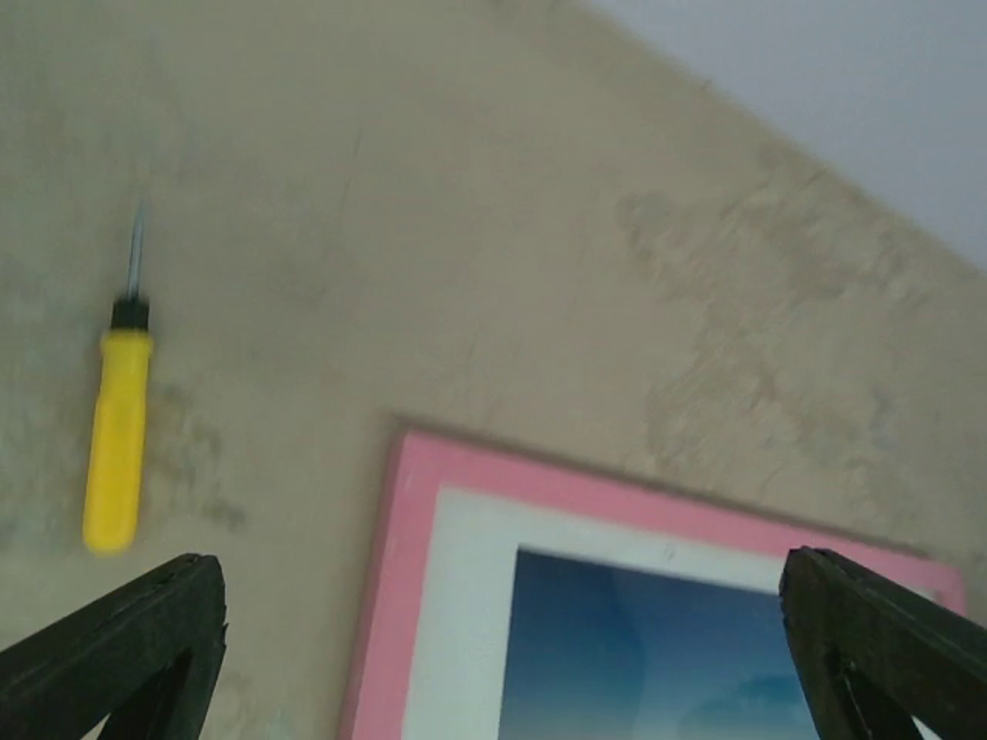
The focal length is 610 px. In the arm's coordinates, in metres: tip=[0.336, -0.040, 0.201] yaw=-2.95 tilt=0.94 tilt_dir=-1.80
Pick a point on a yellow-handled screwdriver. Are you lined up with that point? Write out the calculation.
Yellow-handled screwdriver: at (117, 424)
Spot straight below the gripper: (290, 603)
Error right in the picture ≈ -0.073 m
Error up in the picture ≈ 0.063 m
Picture right, in the arm's axes = (cos(yaw), sin(yaw)) = (cos(-2.95), sin(-2.95)) = (-0.982, -0.190)
Picture up, in the arm's axes = (-sin(yaw), cos(yaw)) = (0.190, -0.982)
Move = error right · picture right + error up · picture up = -0.073 · (-0.982, -0.190) + 0.063 · (0.190, -0.982) = (0.084, -0.048) m
New position = tip + move = (0.336, -0.040) + (0.084, -0.048) = (0.420, -0.088) m
Length of the move = √(0.084² + (-0.048)²) = 0.097 m
Lined up (within 0.02 m)? 0.097 ≥ 0.02, so no
